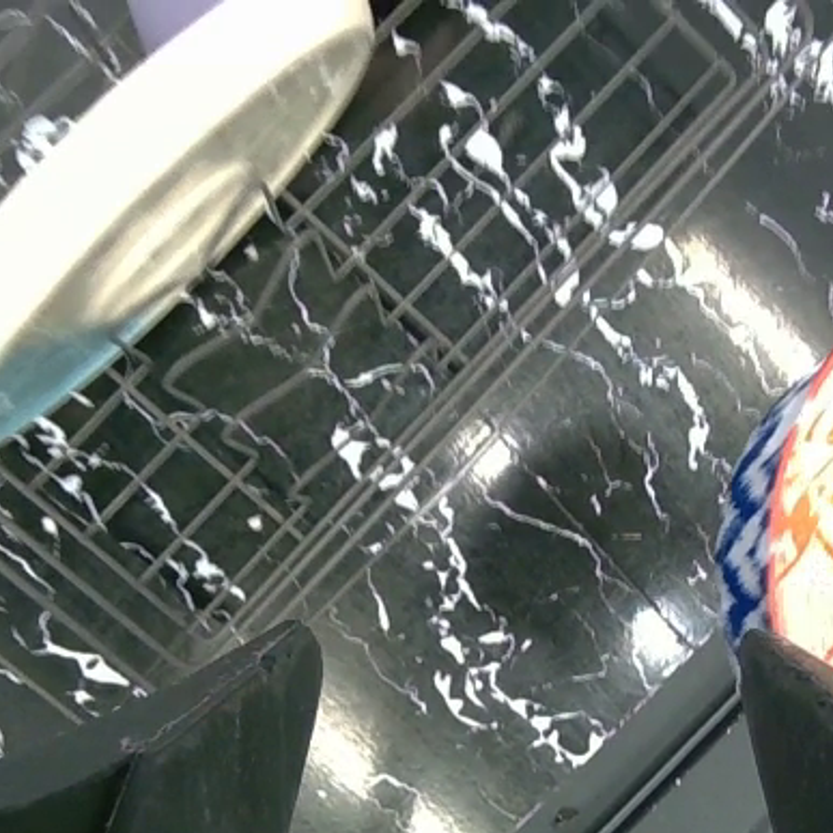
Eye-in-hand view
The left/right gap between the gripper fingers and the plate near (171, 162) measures 0.086 meters to the left.
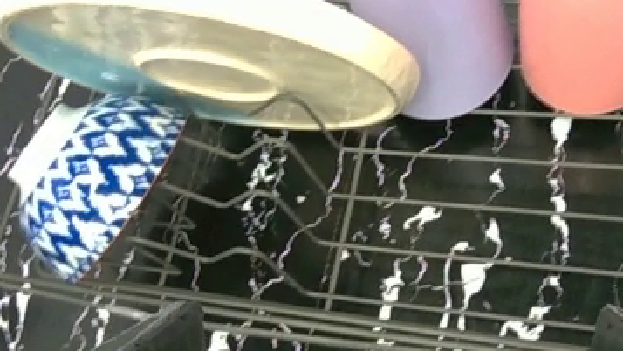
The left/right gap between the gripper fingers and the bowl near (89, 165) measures 0.149 meters to the left.
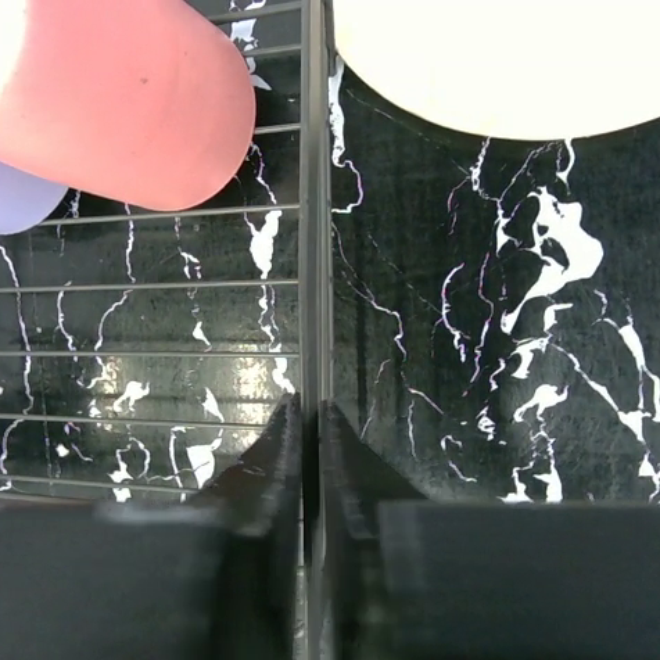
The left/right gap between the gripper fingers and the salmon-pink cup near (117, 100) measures 0.053 meters to the left.
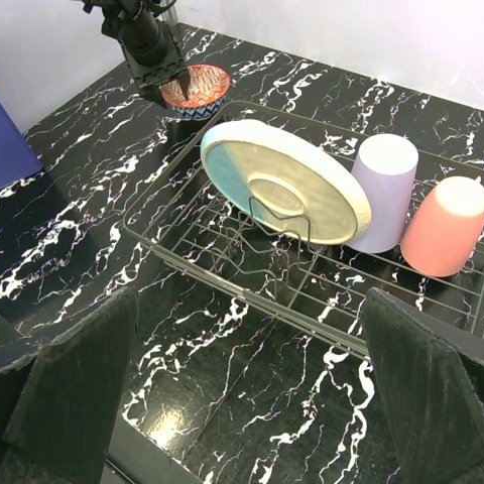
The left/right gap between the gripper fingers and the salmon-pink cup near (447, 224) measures 0.203 meters to the right.
